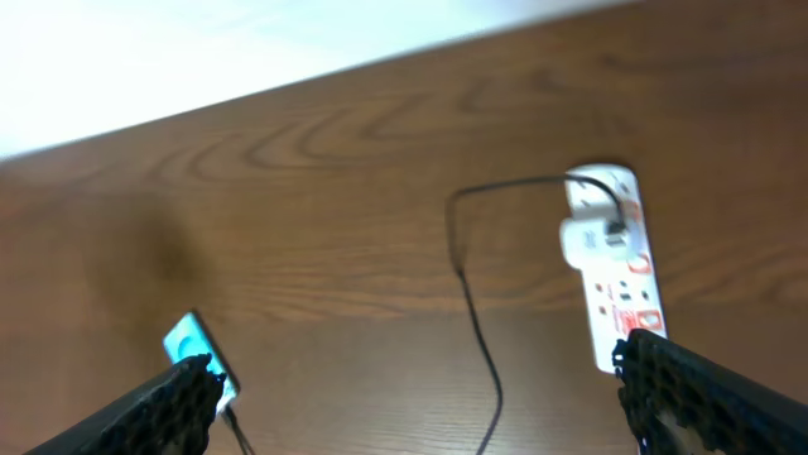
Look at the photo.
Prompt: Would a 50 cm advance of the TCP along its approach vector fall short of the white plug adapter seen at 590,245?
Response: no

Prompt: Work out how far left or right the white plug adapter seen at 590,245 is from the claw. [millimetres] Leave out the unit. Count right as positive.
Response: +179

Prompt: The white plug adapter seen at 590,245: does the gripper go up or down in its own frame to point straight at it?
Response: down

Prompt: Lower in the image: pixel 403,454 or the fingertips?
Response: pixel 403,454

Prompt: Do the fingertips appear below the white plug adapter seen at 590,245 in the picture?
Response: yes

